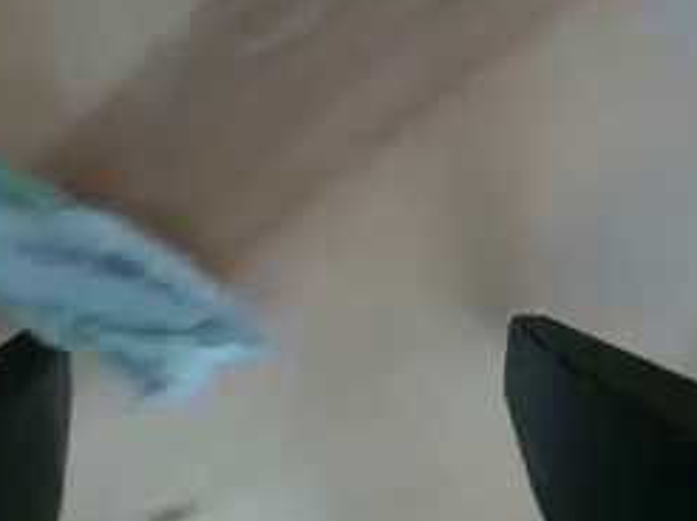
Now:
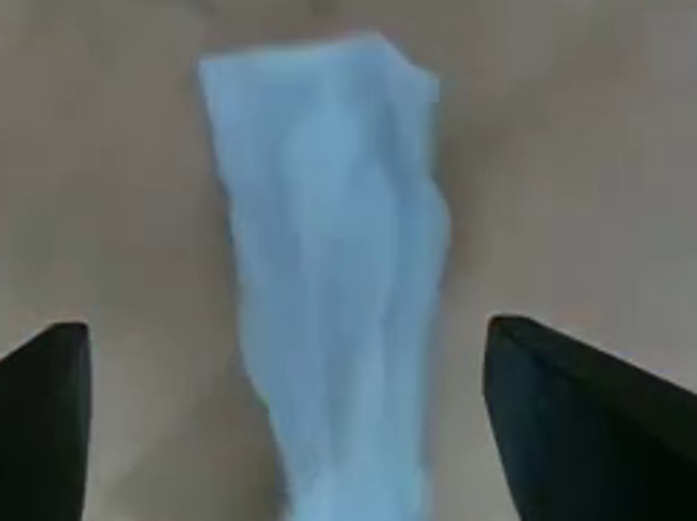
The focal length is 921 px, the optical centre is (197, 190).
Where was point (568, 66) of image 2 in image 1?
out of view
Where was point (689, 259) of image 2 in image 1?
out of view
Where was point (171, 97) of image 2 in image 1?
out of view
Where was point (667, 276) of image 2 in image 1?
out of view
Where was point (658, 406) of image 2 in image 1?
on the gripper
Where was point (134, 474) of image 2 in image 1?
hidden
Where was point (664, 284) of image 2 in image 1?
out of view
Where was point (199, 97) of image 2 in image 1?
out of view
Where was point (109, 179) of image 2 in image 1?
out of view
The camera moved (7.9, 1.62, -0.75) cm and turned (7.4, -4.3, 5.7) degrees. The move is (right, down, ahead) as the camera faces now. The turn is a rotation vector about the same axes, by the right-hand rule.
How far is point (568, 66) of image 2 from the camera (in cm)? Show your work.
In image 1: out of view, so can't triangulate
Estimated depth ~ 10.3 cm
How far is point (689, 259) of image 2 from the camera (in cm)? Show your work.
In image 1: out of view, so can't triangulate
Estimated depth ~ 11.6 cm
